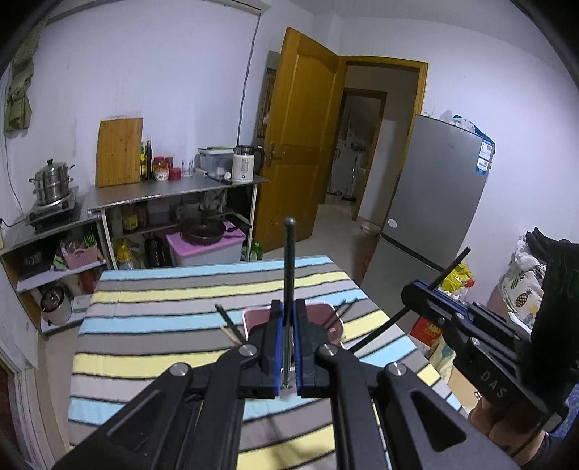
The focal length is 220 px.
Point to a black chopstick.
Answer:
(289, 260)

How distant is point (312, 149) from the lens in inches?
71.90

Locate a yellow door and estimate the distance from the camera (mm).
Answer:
(300, 144), 1698 mm

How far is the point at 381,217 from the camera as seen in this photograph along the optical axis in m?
2.929

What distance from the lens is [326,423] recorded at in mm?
286

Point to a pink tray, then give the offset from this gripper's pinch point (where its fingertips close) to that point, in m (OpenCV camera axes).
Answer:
[253,316], offset (-0.050, 0.070, 0.196)

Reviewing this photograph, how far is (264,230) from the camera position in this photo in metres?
1.877

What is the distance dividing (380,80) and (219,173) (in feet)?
8.701

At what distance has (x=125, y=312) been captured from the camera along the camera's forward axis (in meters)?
0.395

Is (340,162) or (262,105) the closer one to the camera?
(262,105)

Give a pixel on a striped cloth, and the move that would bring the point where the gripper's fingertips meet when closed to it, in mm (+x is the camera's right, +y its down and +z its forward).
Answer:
(163, 296), offset (-301, 83, 346)

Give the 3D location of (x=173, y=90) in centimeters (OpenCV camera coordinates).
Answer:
(-76.8, -108.1, 109.0)

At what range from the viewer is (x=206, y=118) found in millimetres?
1377

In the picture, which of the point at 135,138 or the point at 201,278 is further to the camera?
the point at 135,138

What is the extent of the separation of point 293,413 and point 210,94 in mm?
1815

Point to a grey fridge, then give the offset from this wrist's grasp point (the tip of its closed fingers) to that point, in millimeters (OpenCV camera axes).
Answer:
(434, 195), offset (793, -318, 848)

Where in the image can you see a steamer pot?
(52, 180)

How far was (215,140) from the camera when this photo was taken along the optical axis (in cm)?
152.0

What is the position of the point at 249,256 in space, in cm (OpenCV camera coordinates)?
(-29.0, 6.7, 173.9)

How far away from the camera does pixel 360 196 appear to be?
3.121m

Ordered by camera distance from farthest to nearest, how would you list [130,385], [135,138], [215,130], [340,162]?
[340,162], [215,130], [135,138], [130,385]

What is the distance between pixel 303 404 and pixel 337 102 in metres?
2.213

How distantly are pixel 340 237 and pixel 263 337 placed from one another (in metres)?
2.619
